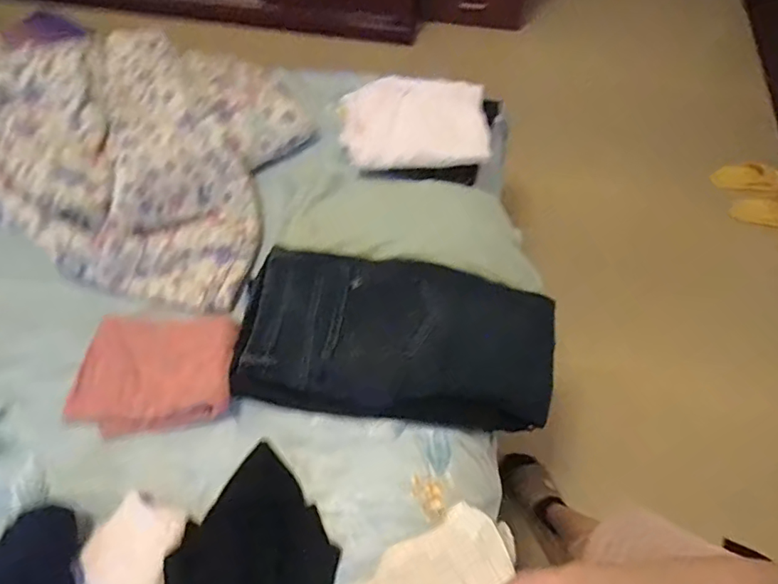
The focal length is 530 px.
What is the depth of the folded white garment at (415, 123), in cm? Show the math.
Endpoints: (339, 134), (490, 128)
Real span: about 28.8 cm
Apparent span = sqrt((490 - 339)^2 + (134 - 128)^2) = 151 px
Distance from the camera = focal length * real span / apparent span = 530 * 28.8 / 151 = 101.1 cm
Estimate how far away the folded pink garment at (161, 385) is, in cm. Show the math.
Endpoints: (66, 398), (230, 397)
Real span: about 26.0 cm
Apparent span = sqrt((230 - 66)^2 + (398 - 397)^2) = 164 px
Distance from the camera = focal length * real span / apparent span = 530 * 26.0 / 164 = 84.0 cm
